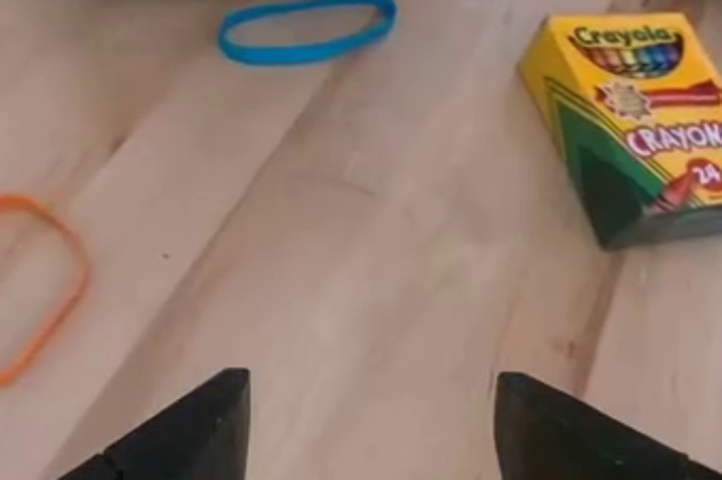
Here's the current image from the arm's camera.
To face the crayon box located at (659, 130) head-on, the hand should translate 4.7 inches to the right and 0.6 inches up.
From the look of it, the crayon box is 10.4 inches from the camera.
